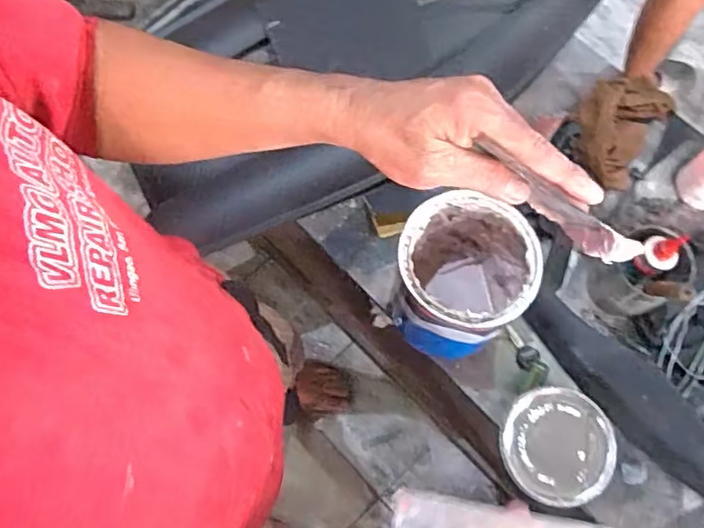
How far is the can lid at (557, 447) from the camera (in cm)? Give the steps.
Opposite edges: (557, 386), (557, 508)
True size ≈ 16.2 cm
Size in pixels = 508 - 386 = 122 px
Focal length ≈ 610 px
Distance from the camera = focal length × true size / size in pixels = 610 × 16.2 / 122 = 81.0 cm
